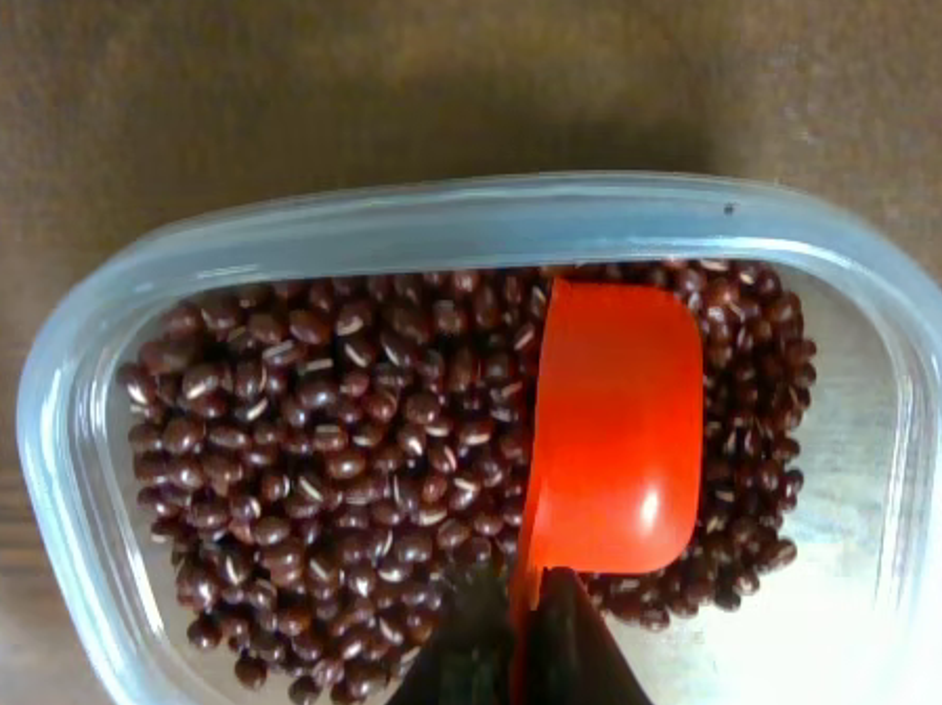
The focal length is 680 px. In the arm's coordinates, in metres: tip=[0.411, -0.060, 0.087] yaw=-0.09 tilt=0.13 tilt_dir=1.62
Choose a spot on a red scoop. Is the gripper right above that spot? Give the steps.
Red scoop: at (607, 445)
Going straight down, the gripper lands at: (541, 374)
Offset right in the image ~ 0.012 m
Offset up in the image ~ 0.015 m (measured in the arm's xy plane; from this camera angle, the point appears below the landing spot)
Image right, in the arm's axes = (cos(yaw), sin(yaw)) = (cos(-0.09), sin(-0.09)) = (0.996, -0.090)
Image up, in the arm's axes = (-sin(yaw), cos(yaw)) = (0.090, 0.996)
Move = offset right * image right + offset up * image up = 0.012 * (0.996, -0.090) + 0.015 * (0.090, 0.996) = (0.013, 0.014) m
New position = tip + move = (0.411, -0.060) + (0.013, 0.014) = (0.424, -0.046) m
Length of the move = sqrt(0.013**2 + 0.014**2) = 0.019 m
Lined up (within 0.02 m)? 0.019 < 0.02, so yes
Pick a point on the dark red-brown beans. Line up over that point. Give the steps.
Dark red-brown beans: at (332, 477)
Going straight down, the gripper lands at: (541, 374)
Offset right in the image ~ -0.039 m
Offset up in the image ~ -0.001 m
Image right, in the arm's axes = (cos(yaw), sin(yaw)) = (cos(-0.09), sin(-0.09)) = (0.996, -0.090)
Image up, in the arm's axes = (-sin(yaw), cos(yaw)) = (0.090, 0.996)
Move = offset right * image right + offset up * image up = -0.039 * (0.996, -0.090) + (-0.001) * (0.090, 0.996) = (-0.039, 0.003) m
New position = tip + move = (0.411, -0.060) + (-0.039, 0.003) = (0.372, -0.057) m
Length of the move = sqrt((-0.039)**2 + 0.003**2) = 0.039 m
Lined up before the move (within 0.02 m)? 0.039 >= 0.02, so no
